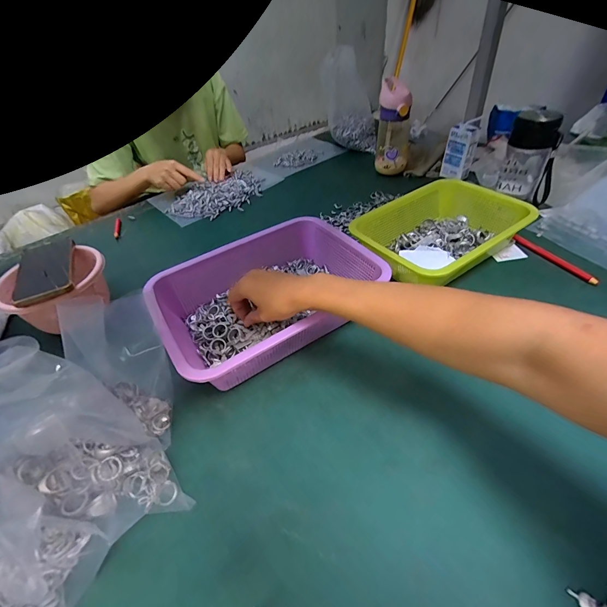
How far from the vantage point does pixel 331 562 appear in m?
0.30

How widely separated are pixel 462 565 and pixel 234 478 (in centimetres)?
22.2

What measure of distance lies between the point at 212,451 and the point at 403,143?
80.4cm

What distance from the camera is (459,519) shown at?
308mm

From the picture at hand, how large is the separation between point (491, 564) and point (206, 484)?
0.890ft

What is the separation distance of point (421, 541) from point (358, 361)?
0.20m

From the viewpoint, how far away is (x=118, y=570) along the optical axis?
30.1 cm

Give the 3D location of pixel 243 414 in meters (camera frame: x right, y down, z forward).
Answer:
(-0.072, 0.134, 0.405)

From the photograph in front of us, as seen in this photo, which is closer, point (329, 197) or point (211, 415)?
point (211, 415)

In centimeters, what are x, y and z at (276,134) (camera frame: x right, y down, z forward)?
(-17.2, -107.9, 213.6)

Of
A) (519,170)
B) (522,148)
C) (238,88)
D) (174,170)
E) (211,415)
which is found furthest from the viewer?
(238,88)

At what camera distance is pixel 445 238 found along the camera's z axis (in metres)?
0.59

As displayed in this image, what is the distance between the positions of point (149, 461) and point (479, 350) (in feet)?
1.14

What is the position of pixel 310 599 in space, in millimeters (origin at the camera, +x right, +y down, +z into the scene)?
(6, 247, 279)

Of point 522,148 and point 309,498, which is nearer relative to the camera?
point 309,498

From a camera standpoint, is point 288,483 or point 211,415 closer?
point 288,483

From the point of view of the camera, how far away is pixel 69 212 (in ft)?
3.88

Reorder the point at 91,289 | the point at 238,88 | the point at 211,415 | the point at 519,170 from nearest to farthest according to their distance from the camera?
the point at 211,415
the point at 91,289
the point at 519,170
the point at 238,88

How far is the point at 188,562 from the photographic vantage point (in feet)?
1.00

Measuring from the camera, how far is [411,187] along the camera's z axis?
859 millimetres

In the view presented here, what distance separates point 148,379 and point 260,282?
0.18m

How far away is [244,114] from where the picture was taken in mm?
1970

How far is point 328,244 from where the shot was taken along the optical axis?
555 millimetres
